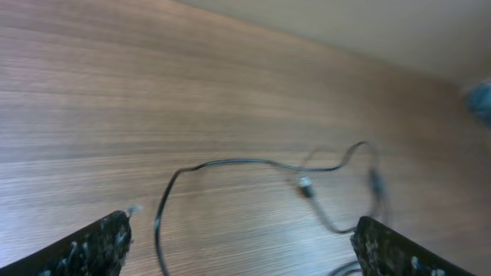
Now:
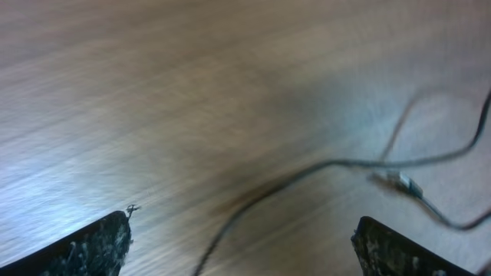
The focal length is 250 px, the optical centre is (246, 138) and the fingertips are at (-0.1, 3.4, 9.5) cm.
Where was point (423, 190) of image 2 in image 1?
[317, 197]
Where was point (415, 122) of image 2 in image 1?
[316, 161]
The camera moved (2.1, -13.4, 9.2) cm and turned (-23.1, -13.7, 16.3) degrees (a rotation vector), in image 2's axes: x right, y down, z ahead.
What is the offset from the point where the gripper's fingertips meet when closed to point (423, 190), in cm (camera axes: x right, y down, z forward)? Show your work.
Same point in image 1: (317, 197)
Lens distortion: small
With the camera's turn undone = (317, 197) rotated by (23.1, 13.7, -16.3) degrees = (389, 62)
Parallax in y = 62 - 190 = -128 px
Pixels from centre = 62 - 138 = -76 px
Depth = (focal length * move down - pixels from centre * move ahead) / parallax = (250 * (-13.4) - (-76) * 9.2) / (-128) = (-3350 - (-699.2)) / (-128) = -2650.8 / (-128) = 20.7 cm
Right of the camera ~ 15.0 cm
Down from the camera ~ 4.4 cm
Offset = (right, down, depth) - fingertips = (15.0, 4.4, 20.7) - (-0.1, 3.4, 9.5) = (15.1, 1.0, 11.2) cm
Between the fingers? no
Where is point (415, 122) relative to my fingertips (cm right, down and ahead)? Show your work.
Same point in image 1: (316, 161)
Lens distortion: small
With the camera's turn undone = (316, 161) rotated by (23.1, 13.7, -16.3) degrees = (382, 20)
Parallax in y = 20 - 122 = -102 px
Pixels from centre = 20 - 138 = -118 px
Depth = (focal length * move down - pixels from centre * move ahead) / parallax = (250 * (-13.4) - (-118) * 9.2) / (-102) = (-3350 - (-1085.6)) / (-102) = -2264.4 / (-102) = 22.2 cm
Right of the camera ~ 15.3 cm
Down from the camera ~ -1.5 cm
Offset = (right, down, depth) - fingertips = (15.3, -1.5, 22.2) - (-0.1, 3.4, 9.5) = (15.4, -4.9, 12.7) cm
Between the fingers? no
